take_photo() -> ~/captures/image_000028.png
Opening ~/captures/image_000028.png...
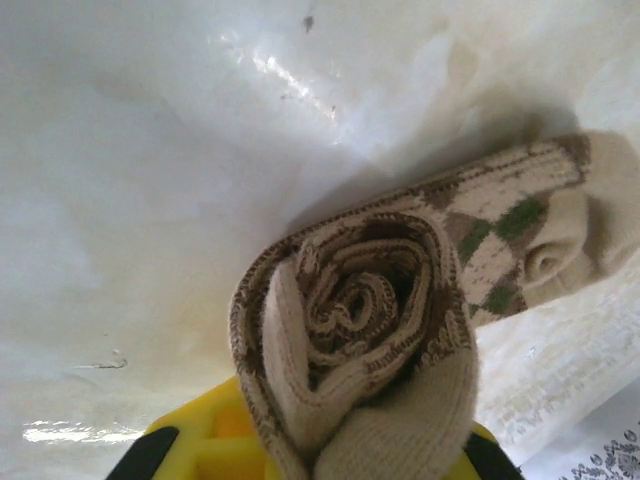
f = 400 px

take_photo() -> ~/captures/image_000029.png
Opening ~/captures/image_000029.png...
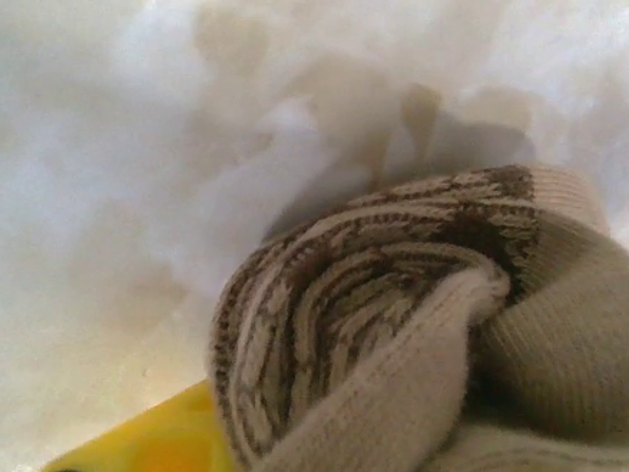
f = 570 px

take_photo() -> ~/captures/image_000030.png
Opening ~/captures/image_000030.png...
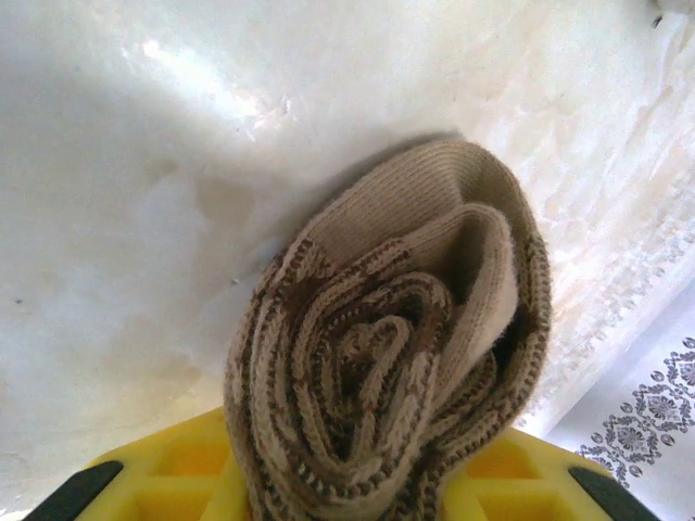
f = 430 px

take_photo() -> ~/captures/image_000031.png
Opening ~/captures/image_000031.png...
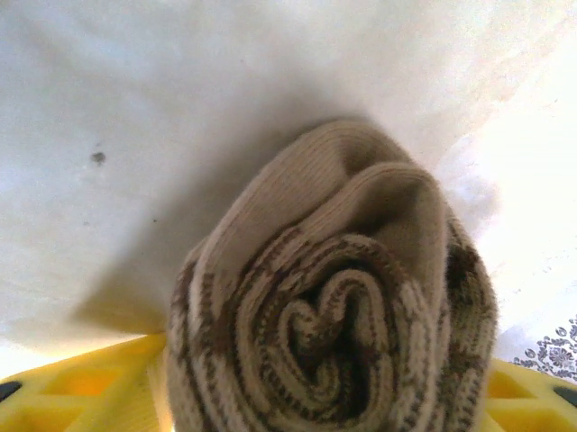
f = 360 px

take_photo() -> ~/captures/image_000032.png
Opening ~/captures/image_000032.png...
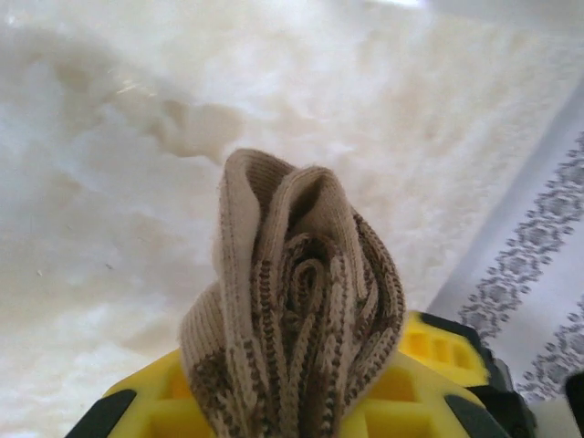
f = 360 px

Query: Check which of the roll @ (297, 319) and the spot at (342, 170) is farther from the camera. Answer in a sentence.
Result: The spot at (342, 170) is farther.
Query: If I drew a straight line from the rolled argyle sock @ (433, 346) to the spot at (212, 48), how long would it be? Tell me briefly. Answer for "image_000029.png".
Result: About 42 millimeters apart.
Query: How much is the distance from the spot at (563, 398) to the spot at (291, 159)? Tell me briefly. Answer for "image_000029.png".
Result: Estimated: 48 millimeters.
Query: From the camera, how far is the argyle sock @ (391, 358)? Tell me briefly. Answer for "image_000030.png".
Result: Roughly 67 millimeters.
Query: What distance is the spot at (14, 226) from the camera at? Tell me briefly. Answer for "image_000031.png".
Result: Close to 50 millimeters.
